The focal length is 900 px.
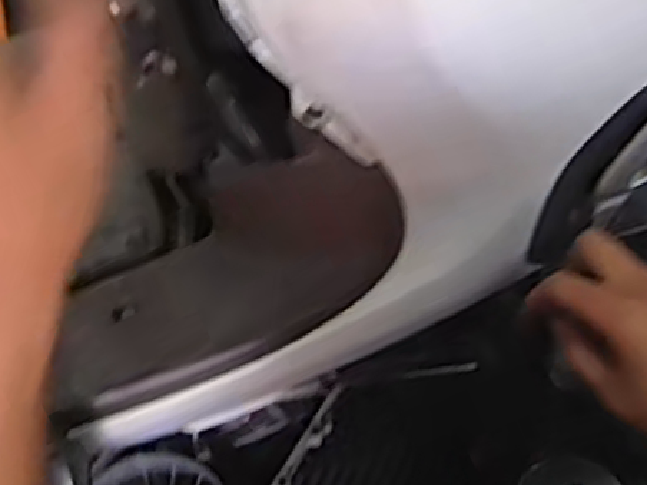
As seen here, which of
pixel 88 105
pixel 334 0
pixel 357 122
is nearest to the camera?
pixel 88 105

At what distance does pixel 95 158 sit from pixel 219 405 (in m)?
0.41

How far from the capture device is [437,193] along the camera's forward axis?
1.777 feet

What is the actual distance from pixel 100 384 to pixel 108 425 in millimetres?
29

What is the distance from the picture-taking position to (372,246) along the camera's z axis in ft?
1.91

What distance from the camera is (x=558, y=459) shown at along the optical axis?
83.5cm

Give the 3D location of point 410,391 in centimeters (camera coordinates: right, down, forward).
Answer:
(8.7, 15.0, 89.4)

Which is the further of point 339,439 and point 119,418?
point 339,439

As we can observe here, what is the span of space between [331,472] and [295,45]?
20.88 inches

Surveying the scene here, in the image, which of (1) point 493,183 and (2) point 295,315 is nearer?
(1) point 493,183

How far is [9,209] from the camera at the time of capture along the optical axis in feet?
0.95

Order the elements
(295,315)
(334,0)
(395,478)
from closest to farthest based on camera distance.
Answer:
(334,0)
(295,315)
(395,478)

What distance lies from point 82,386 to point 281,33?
296 millimetres

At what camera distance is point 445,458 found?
869 millimetres

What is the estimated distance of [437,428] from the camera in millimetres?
879

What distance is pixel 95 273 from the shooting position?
673mm

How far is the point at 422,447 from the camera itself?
0.88 metres

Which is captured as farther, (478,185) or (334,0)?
(478,185)

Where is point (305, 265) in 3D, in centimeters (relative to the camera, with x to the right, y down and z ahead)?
(-1.1, 1.5, 59.8)

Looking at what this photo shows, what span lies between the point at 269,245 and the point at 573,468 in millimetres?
417

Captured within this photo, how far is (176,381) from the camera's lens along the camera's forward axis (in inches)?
23.89

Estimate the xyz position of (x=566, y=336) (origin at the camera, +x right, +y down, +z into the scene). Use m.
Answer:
(0.128, 0.050, 0.464)

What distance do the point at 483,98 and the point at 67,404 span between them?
34.5 cm
